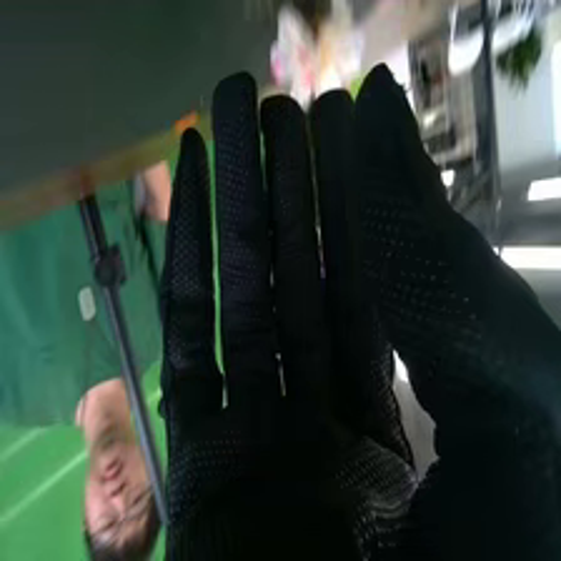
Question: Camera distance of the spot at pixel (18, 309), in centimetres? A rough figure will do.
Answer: about 61 centimetres

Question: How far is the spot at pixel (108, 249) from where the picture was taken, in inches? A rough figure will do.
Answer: about 14 inches

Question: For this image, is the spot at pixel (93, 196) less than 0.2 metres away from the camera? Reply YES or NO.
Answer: NO

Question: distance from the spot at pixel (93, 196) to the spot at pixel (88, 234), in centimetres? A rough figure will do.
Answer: about 3 centimetres

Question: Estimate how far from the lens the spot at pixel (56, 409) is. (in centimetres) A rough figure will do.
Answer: about 66 centimetres

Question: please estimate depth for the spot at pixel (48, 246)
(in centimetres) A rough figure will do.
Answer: about 62 centimetres

